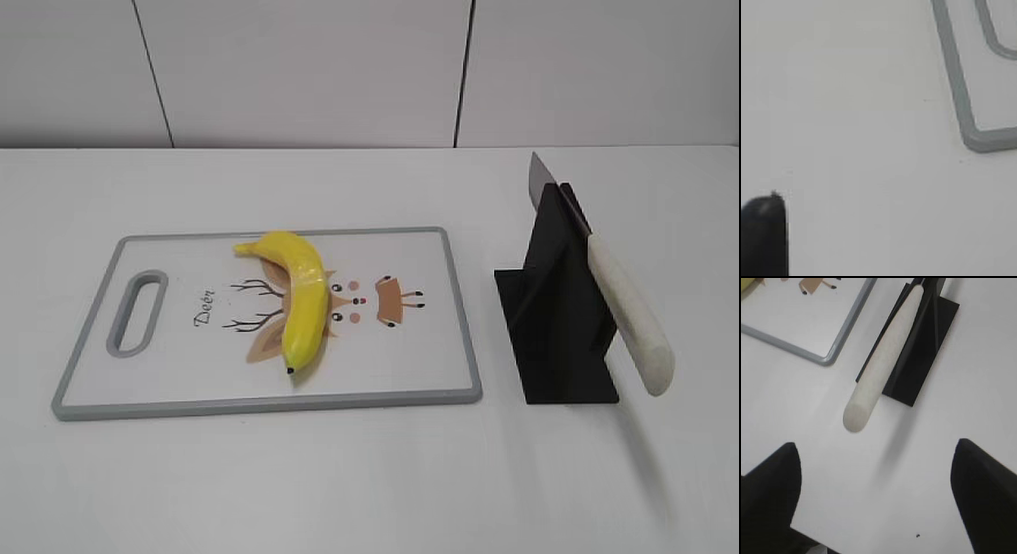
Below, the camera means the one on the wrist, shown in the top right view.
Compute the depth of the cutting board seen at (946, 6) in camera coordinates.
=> 17.9 inches.
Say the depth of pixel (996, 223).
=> 14.6 inches.
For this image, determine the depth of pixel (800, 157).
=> 15.8 inches.
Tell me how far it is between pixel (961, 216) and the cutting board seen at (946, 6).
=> 6.0 inches.
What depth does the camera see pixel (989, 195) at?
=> 15.0 inches.
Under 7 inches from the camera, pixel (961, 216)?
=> No.
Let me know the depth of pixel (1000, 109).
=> 15.8 inches.
